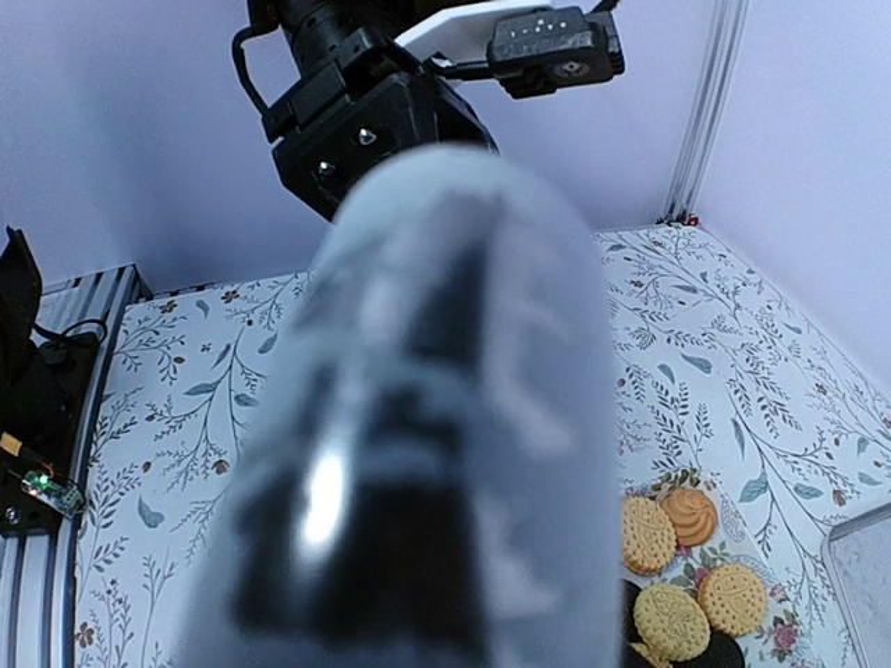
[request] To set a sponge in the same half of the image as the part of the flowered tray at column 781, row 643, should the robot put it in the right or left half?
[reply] right
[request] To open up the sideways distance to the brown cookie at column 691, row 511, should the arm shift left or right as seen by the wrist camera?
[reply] left
